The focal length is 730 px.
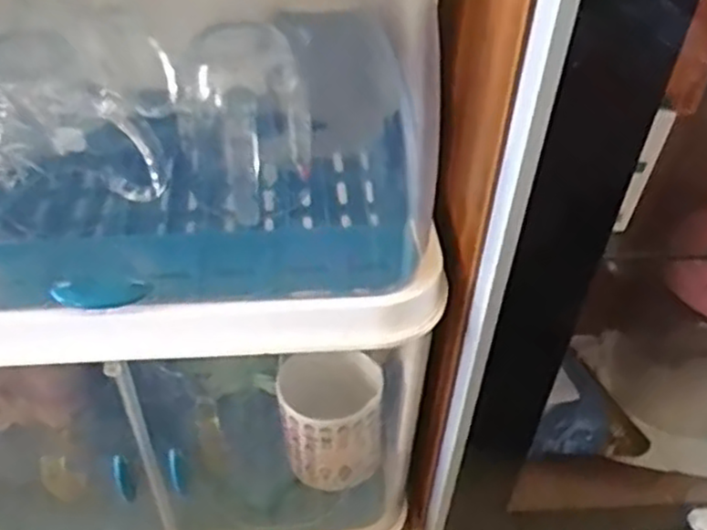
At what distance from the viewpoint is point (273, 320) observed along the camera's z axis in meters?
0.398

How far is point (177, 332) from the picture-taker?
0.396 meters

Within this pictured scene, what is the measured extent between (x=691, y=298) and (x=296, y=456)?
0.336 metres

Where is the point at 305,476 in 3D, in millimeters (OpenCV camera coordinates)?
(-40, 174, 573)

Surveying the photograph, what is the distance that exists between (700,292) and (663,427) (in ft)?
0.542

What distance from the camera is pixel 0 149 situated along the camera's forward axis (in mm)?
404

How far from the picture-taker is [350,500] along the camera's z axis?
25.62 inches

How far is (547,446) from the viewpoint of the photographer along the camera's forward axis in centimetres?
59.9

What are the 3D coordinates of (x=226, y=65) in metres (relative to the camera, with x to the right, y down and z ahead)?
(-0.072, -0.109, 0.435)

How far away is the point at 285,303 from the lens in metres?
0.399

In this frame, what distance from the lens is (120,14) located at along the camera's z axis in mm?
504

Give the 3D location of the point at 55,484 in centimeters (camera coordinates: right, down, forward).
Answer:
(-21.4, 15.8, 50.1)

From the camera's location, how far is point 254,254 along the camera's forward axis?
1.473 ft

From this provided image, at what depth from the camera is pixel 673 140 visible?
0.532 meters
